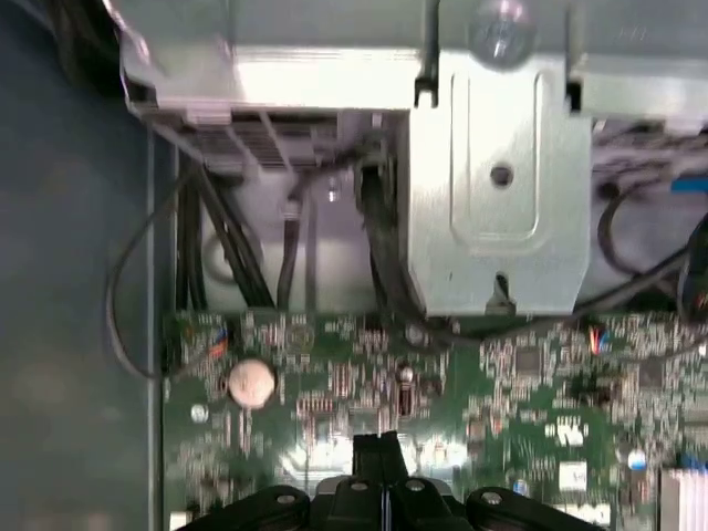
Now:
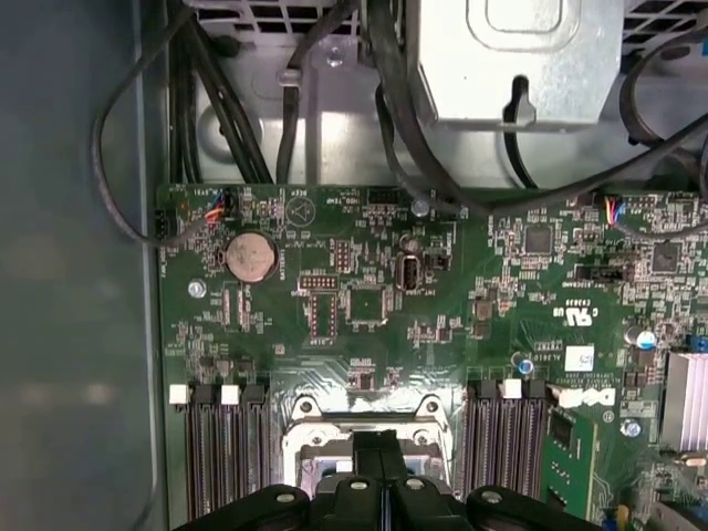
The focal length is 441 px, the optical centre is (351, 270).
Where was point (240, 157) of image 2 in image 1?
[242, 280]
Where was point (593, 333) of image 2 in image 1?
[585, 449]
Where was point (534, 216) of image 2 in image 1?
[523, 339]
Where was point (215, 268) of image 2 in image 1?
[217, 393]
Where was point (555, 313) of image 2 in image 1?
[547, 432]
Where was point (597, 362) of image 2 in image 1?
[591, 478]
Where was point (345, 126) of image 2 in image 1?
[342, 252]
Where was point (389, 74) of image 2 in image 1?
[382, 259]
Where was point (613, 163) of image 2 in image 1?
[596, 287]
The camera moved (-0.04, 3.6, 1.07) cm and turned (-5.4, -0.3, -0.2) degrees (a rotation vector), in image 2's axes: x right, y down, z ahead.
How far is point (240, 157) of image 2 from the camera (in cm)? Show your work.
Match in image 1: (242, 280)
Lens distortion: small
With the camera's turn undone = (242, 280) rotated by (5.4, 0.3, 0.2) degrees = (244, 238)
Parallax in y = 238 − 157 = 81 px
Pixels from centre = 238 − 270 = -32 px
Depth = (focal length × move down − pixels from centre × move ahead) ÷ parallax = (441 × 3.6 − (-32) × 1.07) ÷ 81 = (1587.6 − (-34.24)) ÷ 81 = 1621.84 ÷ 81 = 20.0 cm
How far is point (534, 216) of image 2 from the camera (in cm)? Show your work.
Match in image 1: (523, 339)
Lens distortion: small
With the camera's turn undone = (523, 339) rotated by (5.4, 0.3, 0.2) degrees = (524, 298)
Parallax in y = 298 − 216 = 82 px
Pixels from centre = 298 − 270 = 28 px
Depth = (focal length × move down − pixels from centre × move ahead) ÷ parallax = (441 × 3.6 − 28 × 1.07) ÷ 82 = (1587.6 − 29.96) ÷ 82 = 1557.64 ÷ 82 = 19.0 cm
